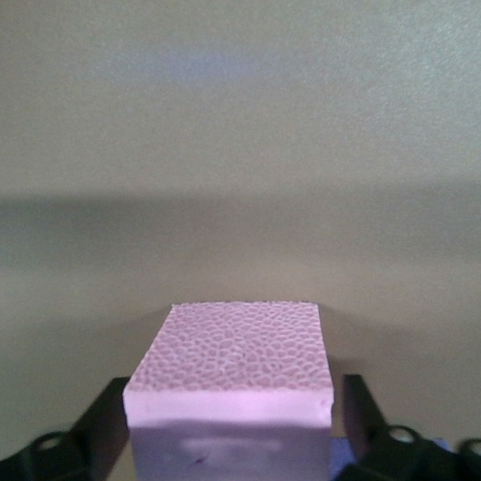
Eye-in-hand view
In the image from the wrist camera, what shift lines the gripper up on the pink block @ [227, 366] in centimetres? Answer in JSON. Count right and up as positive.
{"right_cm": -0.1, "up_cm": 2.7}

What's the depth of the pink block @ [227, 366] in this frame in centimetres? Answer in JSON.
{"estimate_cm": 11.7}

